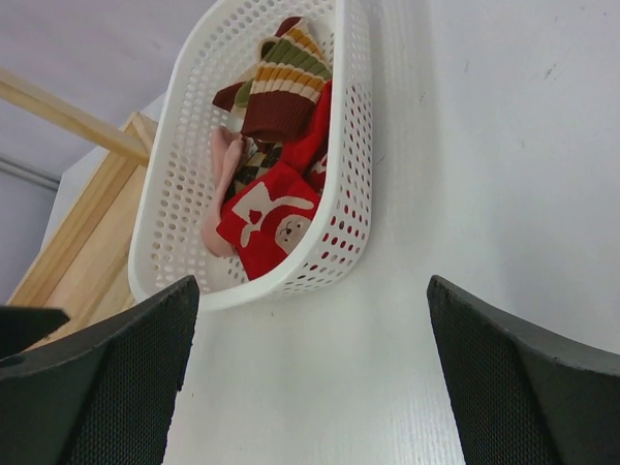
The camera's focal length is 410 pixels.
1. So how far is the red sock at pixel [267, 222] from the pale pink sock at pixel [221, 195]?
3.0 in
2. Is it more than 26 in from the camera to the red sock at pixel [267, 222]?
no
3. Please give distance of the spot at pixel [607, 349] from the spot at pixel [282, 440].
9.0 in
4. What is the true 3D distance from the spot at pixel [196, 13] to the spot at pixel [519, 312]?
23.0 in
